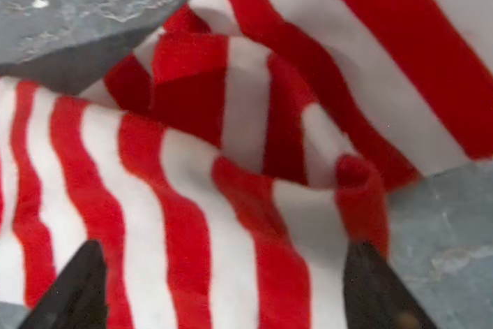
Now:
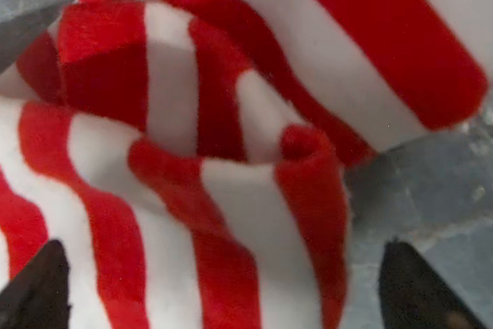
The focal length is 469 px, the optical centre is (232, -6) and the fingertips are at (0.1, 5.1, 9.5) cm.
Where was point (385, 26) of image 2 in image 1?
[439, 71]
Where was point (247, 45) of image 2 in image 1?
[313, 80]
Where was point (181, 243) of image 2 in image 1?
[245, 247]
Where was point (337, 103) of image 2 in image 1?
[392, 131]
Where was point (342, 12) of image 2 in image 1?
[401, 55]
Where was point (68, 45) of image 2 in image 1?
[161, 68]
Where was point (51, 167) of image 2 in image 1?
[142, 169]
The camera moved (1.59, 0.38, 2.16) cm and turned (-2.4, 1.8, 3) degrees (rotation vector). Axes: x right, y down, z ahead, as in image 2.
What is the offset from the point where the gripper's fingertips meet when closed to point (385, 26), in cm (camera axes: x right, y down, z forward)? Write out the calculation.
Same point in image 1: (439, 71)
Lens distortion: small
Without the rotation = (439, 71) rotated by (2.4, -1.8, -3) degrees = (424, 40)
Shift in x = 424 - 385 = 39 px
Pixels from centre = 424 - 232 = 192 px
Depth = (focal length * move right - pixels from centre * move ahead) / shift = (469 * 1.59 - 192 * 2.16) / 39 = (745.71 - 414.72) / 39 = 330.99 / 39 = 8.5 cm
Right of the camera = (x - centre x) * depth / focal length = (385 - 232) * 8.5 / 469 = 2.8 cm
Down from the camera = (y - centre y) * depth / focal length = (26 - (-6)) * 8.5 / 469 = 0.6 cm
Offset = (right, down, depth) - fingertips = (2.8, 0.6, 8.5) - (0.1, 5.1, 9.5) = (2.7, -4.5, -1.0) cm
Would the fingertips close on that exact spot? no
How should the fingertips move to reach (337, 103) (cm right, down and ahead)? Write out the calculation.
Same point in image 1: (392, 131)
Lens distortion: small
Without the rotation = (392, 131) rotated by (2.4, -1.8, -3) degrees = (380, 101)
Shift in x = 380 - 337 = 43 px
Pixels from centre = 380 - 232 = 148 px
Depth = (focal length * move right - pixels from centre * move ahead) / shift = (469 * 1.59 - 148 * 2.16) / 43 = (745.71 - 319.68) / 43 = 426.03 / 43 = 9.9 cm
Right of the camera ≈ 2.2 cm
Down from the camera ≈ 2.1 cm
Offset = (right, down, depth) - fingertips = (2.2, 2.1, 9.9) - (0.1, 5.1, 9.5) = (2.1, -3.0, 0.4) cm
Would the fingertips close on that exact spot? no
